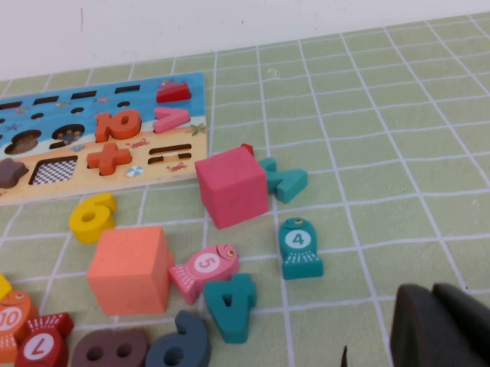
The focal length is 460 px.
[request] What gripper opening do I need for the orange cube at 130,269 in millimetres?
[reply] About 47 millimeters
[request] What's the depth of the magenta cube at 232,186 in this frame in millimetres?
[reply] About 294 millimeters
